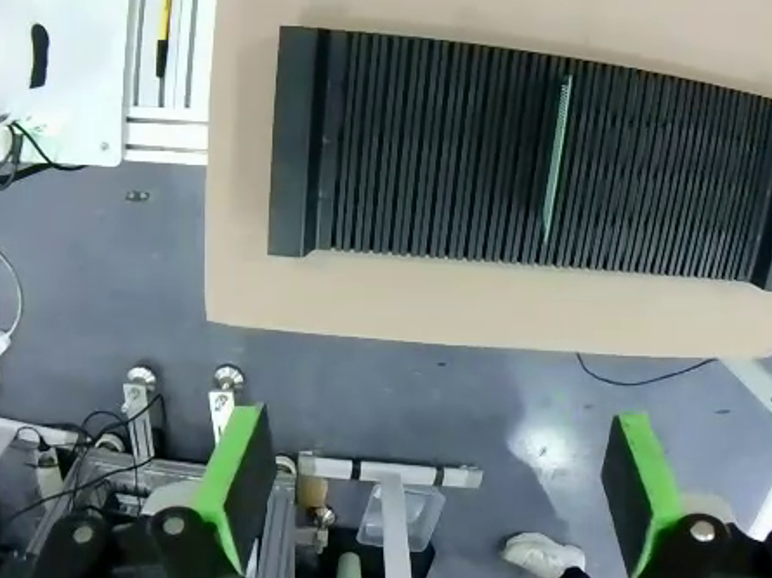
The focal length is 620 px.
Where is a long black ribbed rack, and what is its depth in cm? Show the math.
Location: (415, 139)
Edges: (538, 264), (553, 56)
Apparent size = sqrt((553 - 538)^2 + (264 - 56)^2) = 209 px
Physical size ≈ 17.6 cm
Depth = focal length * physical size / apparent size = 620 * 17.6 / 209 = 52.2 cm
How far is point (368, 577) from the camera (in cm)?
173.0
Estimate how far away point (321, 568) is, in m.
1.725
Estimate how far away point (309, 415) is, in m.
1.603
